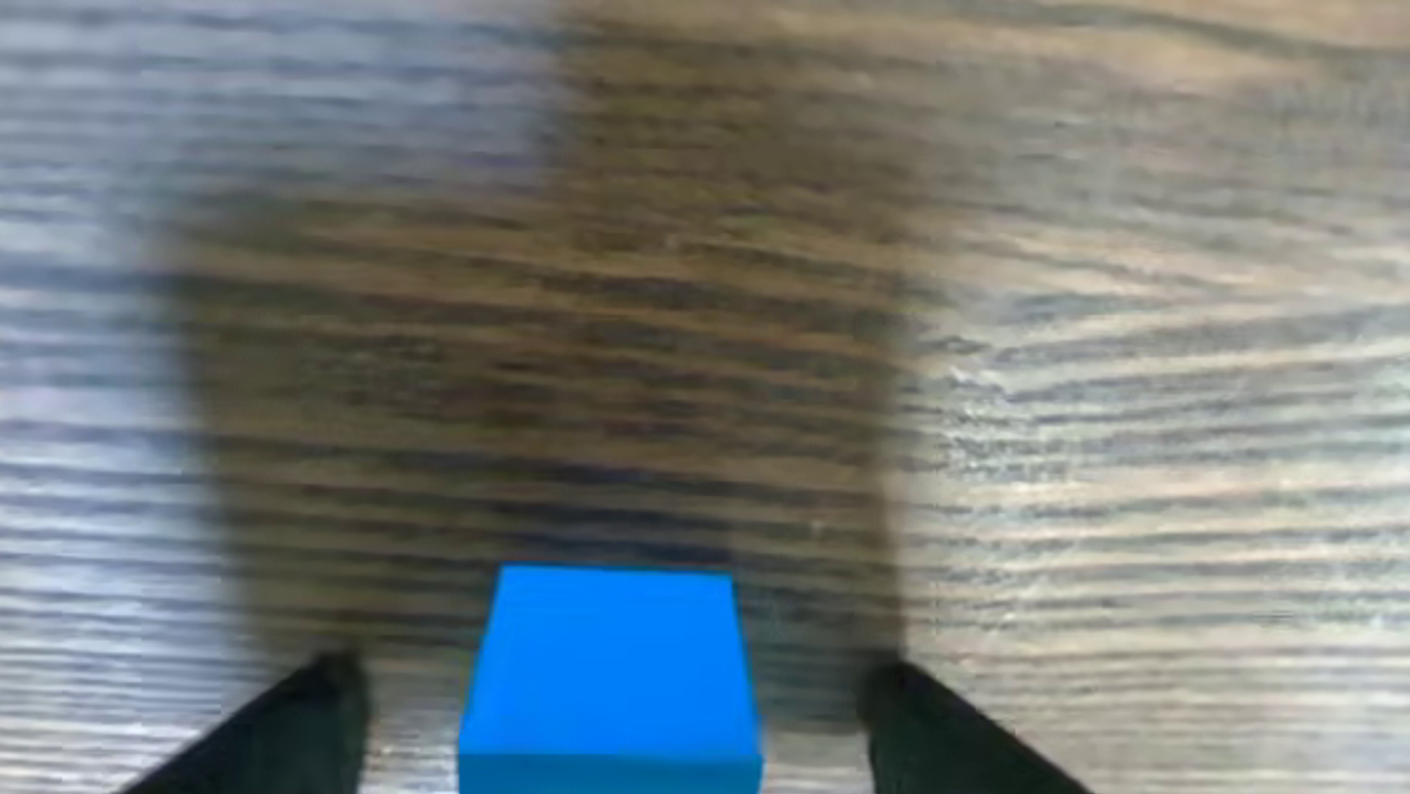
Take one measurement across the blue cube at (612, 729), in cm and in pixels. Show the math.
Physical size ≈ 2.5 cm
Opposite edges: (462, 729), (755, 729)
Apparent size = 755 − 462 = 293 px
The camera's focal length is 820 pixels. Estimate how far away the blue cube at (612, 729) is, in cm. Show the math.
Depth = focal length × physical size ÷ apparent size = 820 × 2.5 ÷ 293 = 7.0 cm
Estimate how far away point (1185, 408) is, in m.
0.082
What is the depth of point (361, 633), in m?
0.095
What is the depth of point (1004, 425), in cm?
8.2
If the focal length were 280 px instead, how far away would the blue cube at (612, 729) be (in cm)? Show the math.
Depth = focal length × physical size ÷ apparent size = 280 × 2.5 ÷ 293 = 2.4 cm
